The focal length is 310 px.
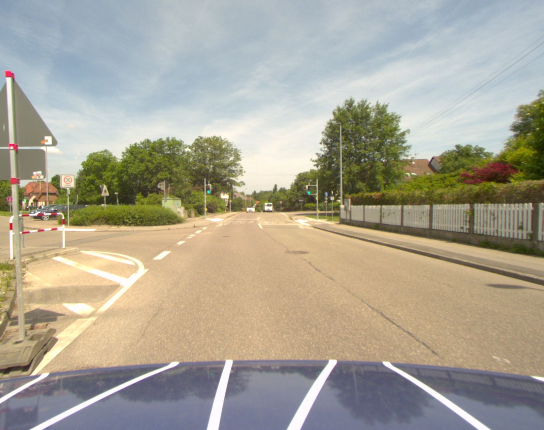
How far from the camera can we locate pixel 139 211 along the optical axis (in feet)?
66.2

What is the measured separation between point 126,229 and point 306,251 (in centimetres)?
1250

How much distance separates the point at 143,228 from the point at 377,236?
1422 centimetres

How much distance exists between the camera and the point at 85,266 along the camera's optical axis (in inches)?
318

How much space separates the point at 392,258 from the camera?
34.7 ft

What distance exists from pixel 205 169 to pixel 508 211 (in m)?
56.5

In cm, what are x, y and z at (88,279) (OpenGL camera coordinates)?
(-438, -153, -673)

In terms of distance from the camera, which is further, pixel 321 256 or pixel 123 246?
pixel 123 246

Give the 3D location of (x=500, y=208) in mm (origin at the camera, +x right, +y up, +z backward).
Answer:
(7089, 223, -10897)

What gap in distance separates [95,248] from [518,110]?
24.6 meters

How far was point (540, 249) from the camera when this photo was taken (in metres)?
9.23

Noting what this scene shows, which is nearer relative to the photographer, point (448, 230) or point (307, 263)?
point (307, 263)

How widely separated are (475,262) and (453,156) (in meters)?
58.0

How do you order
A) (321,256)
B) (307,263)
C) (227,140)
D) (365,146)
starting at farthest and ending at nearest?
(227,140) > (365,146) > (321,256) > (307,263)

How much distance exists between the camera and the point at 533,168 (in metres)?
13.4

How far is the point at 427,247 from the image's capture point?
12.5m

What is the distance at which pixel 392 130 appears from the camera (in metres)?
38.5

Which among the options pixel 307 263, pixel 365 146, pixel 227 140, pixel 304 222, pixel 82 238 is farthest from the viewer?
pixel 227 140

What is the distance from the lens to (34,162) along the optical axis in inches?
114

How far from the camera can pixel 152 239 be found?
14549 millimetres

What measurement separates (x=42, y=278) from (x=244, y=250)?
21.0 ft

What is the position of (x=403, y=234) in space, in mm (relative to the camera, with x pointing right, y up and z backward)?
(6134, -933, -15986)
